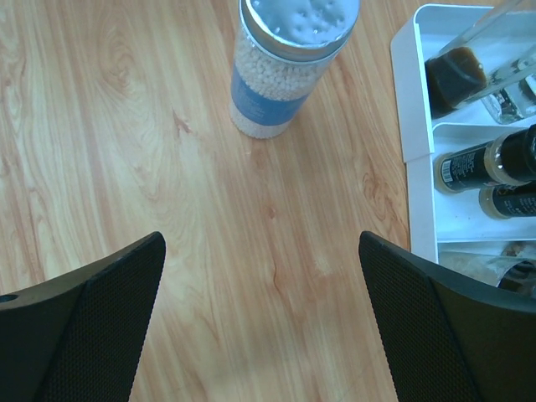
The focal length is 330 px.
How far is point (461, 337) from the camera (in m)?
0.07
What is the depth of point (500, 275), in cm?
21.9
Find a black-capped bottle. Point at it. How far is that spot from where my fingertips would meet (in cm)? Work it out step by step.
Where the fingertips would meet: at (262, 244), depth ≈ 14.9 cm
Black-capped bottle: at (503, 161), depth ≈ 23.1 cm
Forward = object depth - fingertip depth = 23.1 - 14.9 = 8.2 cm
Right of the fingertips ≈ 17.4 cm
Down from the fingertips ≈ -4.8 cm
Total distance = √(forward² + right² + down²) = √(8.2² + 17.4² + (-4.8)²) = 19.8 cm
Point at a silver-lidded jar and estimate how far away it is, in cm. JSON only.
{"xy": [289, 39], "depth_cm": 14.8}
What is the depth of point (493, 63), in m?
0.24
